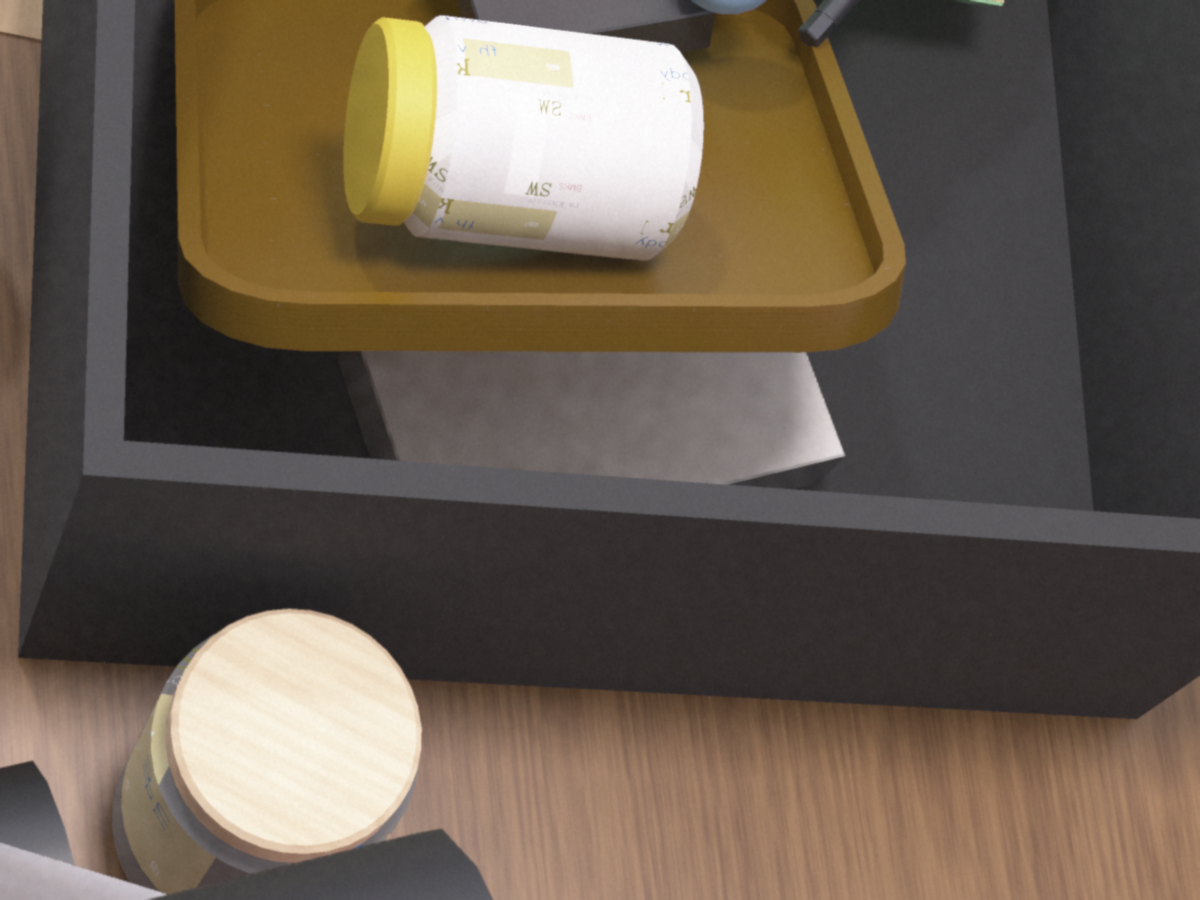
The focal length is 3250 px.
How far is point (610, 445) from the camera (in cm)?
112.2
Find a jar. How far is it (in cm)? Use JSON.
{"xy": [522, 137], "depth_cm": 98.0}
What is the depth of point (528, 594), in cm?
102.6
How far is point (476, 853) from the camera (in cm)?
109.0
